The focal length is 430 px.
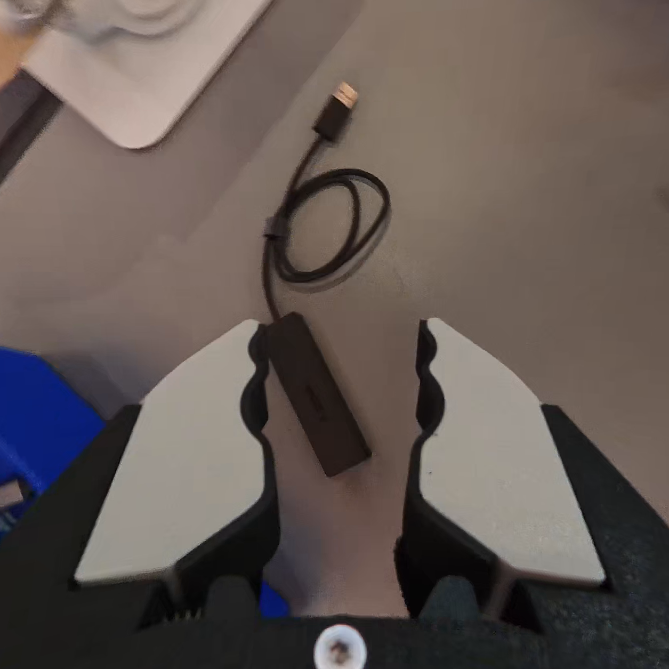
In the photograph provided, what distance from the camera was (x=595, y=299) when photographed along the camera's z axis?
258mm

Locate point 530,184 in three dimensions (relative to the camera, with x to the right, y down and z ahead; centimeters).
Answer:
(12.5, -9.5, 27.5)

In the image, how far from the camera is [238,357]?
106mm

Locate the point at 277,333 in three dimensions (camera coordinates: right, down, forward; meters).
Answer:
(-0.037, 0.001, 0.287)

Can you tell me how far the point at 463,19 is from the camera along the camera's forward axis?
298mm

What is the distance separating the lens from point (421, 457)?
7.8 centimetres

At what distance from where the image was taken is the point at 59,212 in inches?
13.70

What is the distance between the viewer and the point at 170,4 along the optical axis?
0.337 metres

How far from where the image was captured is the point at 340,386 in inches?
11.19

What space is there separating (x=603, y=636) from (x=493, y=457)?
3.1 cm

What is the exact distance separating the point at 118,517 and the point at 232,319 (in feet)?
0.803

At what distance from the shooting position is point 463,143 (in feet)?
0.945

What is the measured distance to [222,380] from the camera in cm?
9.9

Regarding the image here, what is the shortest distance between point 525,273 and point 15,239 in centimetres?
38.4

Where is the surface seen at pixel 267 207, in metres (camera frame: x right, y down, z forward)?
(-0.047, -0.089, 0.312)
